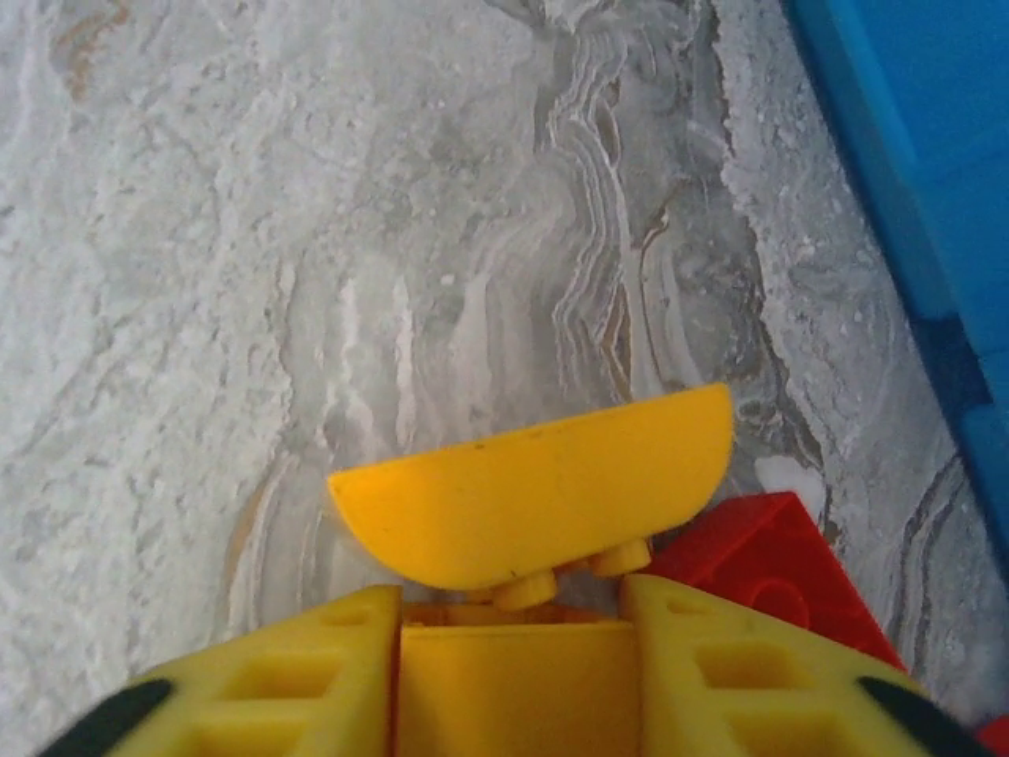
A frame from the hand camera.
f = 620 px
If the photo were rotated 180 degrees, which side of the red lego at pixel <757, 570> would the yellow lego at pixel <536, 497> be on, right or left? right
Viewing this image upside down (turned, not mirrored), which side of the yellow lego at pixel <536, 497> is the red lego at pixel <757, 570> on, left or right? left
